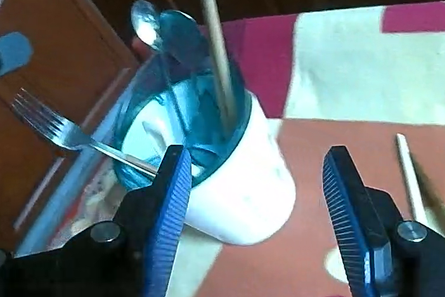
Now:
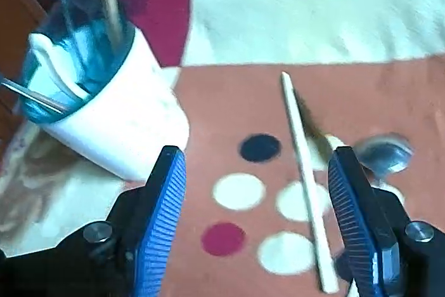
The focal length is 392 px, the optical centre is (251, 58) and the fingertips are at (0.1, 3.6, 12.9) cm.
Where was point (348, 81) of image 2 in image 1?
out of view
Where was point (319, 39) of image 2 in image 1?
[435, 98]
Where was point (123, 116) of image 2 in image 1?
[238, 191]
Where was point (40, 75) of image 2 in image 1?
[134, 135]
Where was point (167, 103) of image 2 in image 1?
[278, 170]
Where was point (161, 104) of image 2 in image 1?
[275, 172]
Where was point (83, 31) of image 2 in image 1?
[183, 86]
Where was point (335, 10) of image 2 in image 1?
out of view
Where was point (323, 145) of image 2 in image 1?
[441, 215]
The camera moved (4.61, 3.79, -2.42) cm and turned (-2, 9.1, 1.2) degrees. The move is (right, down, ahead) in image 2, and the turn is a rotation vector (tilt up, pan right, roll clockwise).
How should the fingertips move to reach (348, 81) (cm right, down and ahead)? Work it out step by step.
In image 1: out of view, so can't triangulate
Estimated depth: about 32.9 cm
Right of the camera: about 8.4 cm
Down from the camera: about 2.0 cm
From the fingertips = (right, down, depth) - fingertips = (8.4, 2.0, 32.9) - (0.1, 3.6, 12.9) = (8.3, -1.6, 20.0) cm
If I closed now, would that point be between the fingertips? no
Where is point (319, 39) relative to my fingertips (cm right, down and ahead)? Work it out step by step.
In image 1: (435, 98)
Lens distortion: too large to triangulate
Estimated depth: about 36.0 cm
Right of the camera = (x - centre x) * depth / focal length = (319 - 251) * 36.0 / 392 = 6.2 cm
Down from the camera = (y - centre y) * depth / focal length = (39 - 58) * 36.0 / 392 = -1.7 cm
From the fingertips = (right, down, depth) - fingertips = (6.2, -1.7, 36.0) - (0.1, 3.6, 12.9) = (6.1, -5.3, 23.1) cm
If I closed now, would that point be between the fingertips? no
